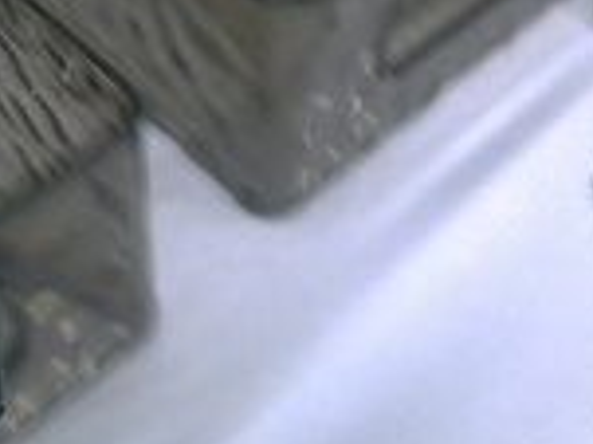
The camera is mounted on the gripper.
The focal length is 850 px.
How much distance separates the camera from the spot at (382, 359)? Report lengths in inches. That's 8 inches.
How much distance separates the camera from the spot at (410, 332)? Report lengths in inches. That's 8 inches.
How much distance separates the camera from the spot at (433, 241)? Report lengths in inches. That's 9 inches.
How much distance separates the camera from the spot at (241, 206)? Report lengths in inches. That's 9 inches.
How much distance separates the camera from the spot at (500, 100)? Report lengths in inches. That's 10 inches.
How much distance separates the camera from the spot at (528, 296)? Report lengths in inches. That's 9 inches.
